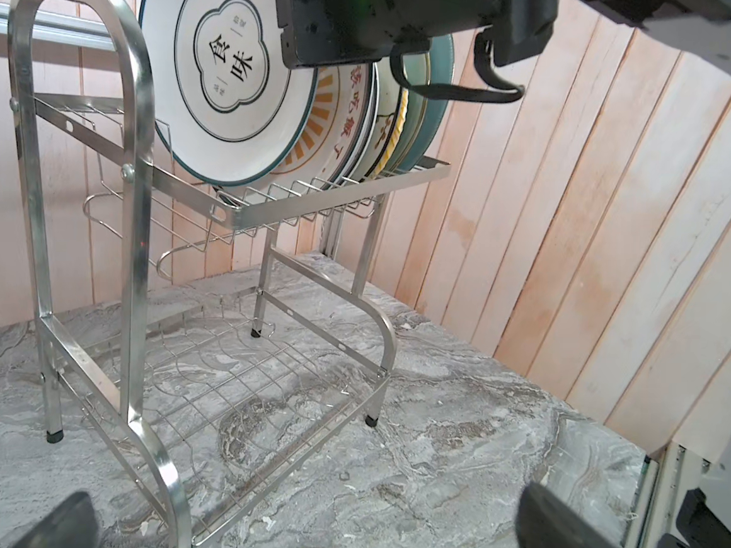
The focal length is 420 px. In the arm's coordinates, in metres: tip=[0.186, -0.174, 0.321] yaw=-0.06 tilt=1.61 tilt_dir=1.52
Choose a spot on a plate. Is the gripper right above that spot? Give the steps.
Plate: pixel (232, 103)
Where the gripper would land: below the image
Offset right in the image: about -0.069 m
Offset up in the image: about 0.331 m
Image right, in the arm's axes = (cos(yaw), sin(yaw)) = (cos(-0.06), sin(-0.06)) = (0.998, -0.060)
Image up, in the arm's axes = (-sin(yaw), cos(yaw)) = (0.060, 0.998)
Move = offset right * image right + offset up * image up = -0.069 * (0.998, -0.060) + 0.331 * (0.060, 0.998) = (-0.049, 0.334) m
Target = tip + move = (0.186, -0.174) + (-0.049, 0.334) = (0.137, 0.160) m
Distance to move = sqrt((-0.049)^2 + 0.334^2) = 0.338 m
Lined up (within 0.02 m)? 0.338 >= 0.02, so no
